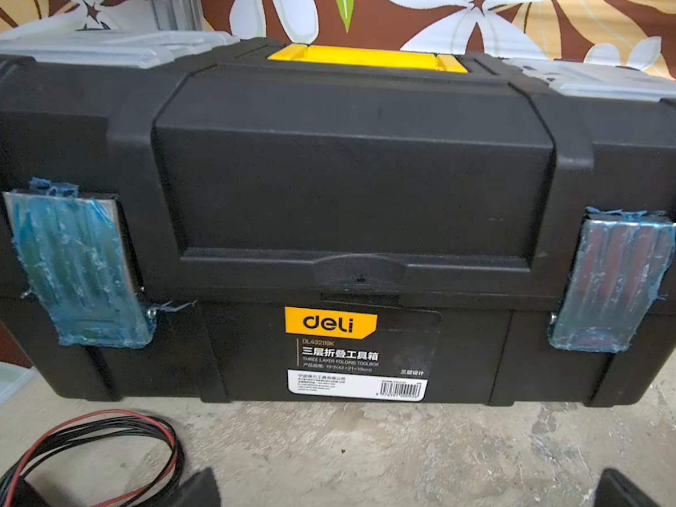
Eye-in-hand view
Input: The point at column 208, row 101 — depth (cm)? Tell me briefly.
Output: Estimated at 17.6 centimetres.
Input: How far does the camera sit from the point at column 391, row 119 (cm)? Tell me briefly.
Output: Roughly 16.5 centimetres from the viewpoint.
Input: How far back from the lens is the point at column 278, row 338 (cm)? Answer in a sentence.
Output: Its depth is about 22.0 centimetres.
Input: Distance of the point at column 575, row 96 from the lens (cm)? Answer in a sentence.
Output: It's about 16.5 centimetres away.
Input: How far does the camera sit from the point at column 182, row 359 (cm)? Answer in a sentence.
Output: Its depth is about 23.7 centimetres.
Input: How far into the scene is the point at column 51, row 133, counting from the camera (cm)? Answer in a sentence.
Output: The depth is 18.0 centimetres.
